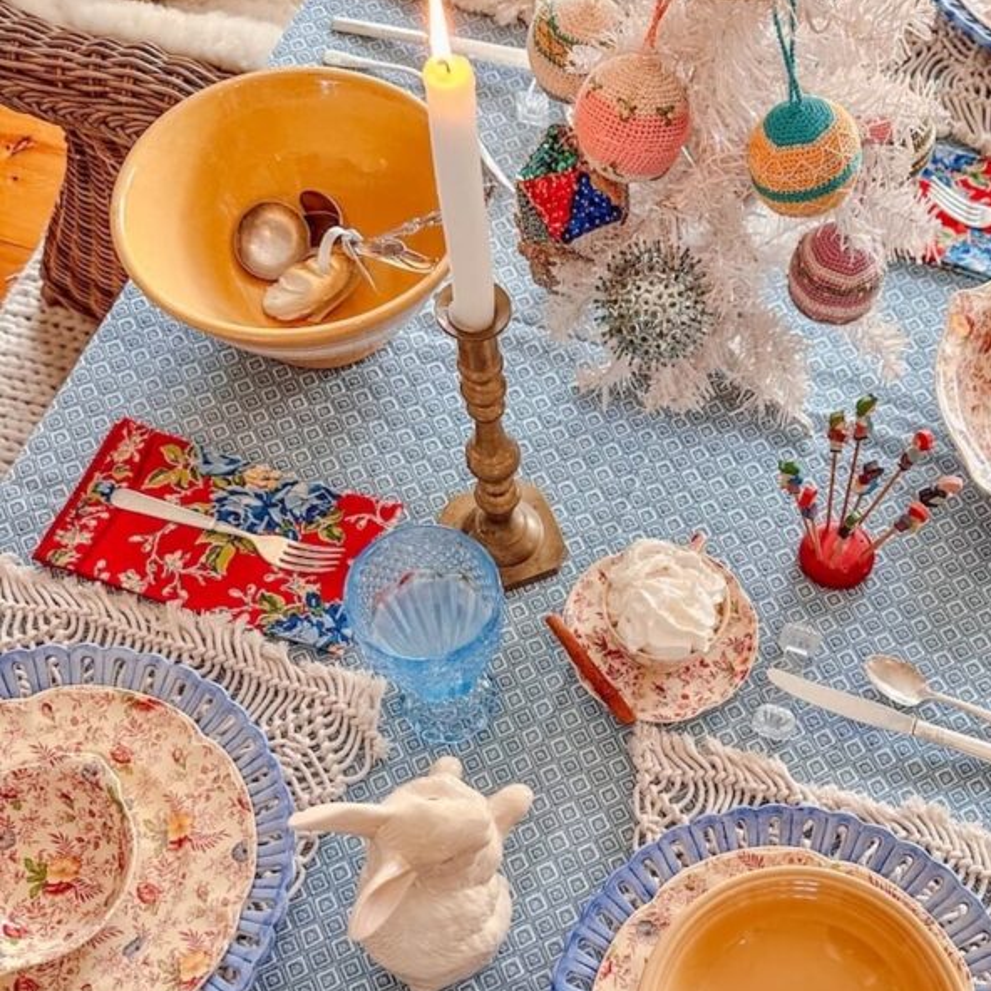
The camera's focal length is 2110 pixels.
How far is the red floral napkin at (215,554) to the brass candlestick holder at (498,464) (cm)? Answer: Best guess: 22.0 centimetres.
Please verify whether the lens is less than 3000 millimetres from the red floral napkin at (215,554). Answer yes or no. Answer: Yes
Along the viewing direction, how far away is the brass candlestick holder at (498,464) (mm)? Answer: Estimated at 1350 millimetres.
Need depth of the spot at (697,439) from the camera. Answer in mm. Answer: Estimated at 1498 millimetres.
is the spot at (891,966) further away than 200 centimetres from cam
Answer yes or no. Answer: No
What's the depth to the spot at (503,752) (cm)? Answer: Maybe 138.0 centimetres.
